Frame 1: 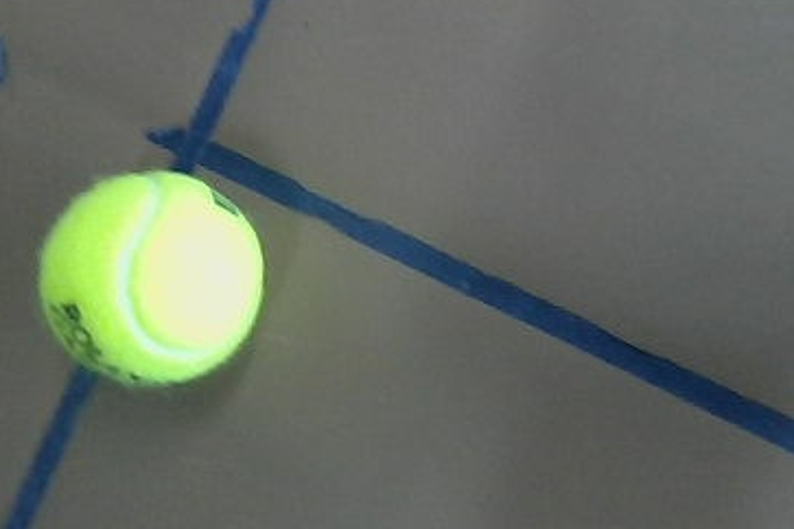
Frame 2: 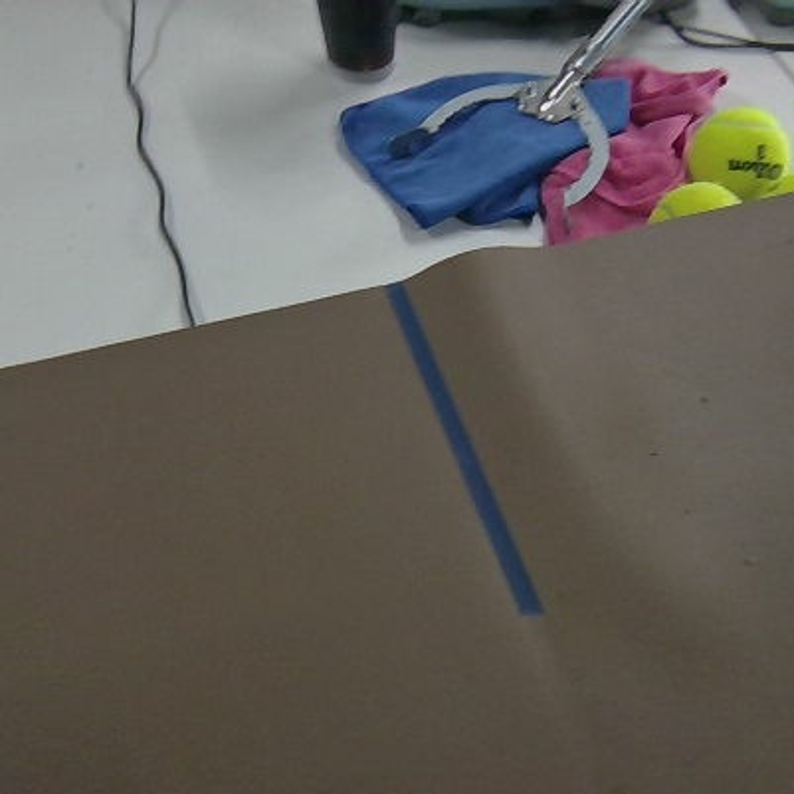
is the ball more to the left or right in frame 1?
left

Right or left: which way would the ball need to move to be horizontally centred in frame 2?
left

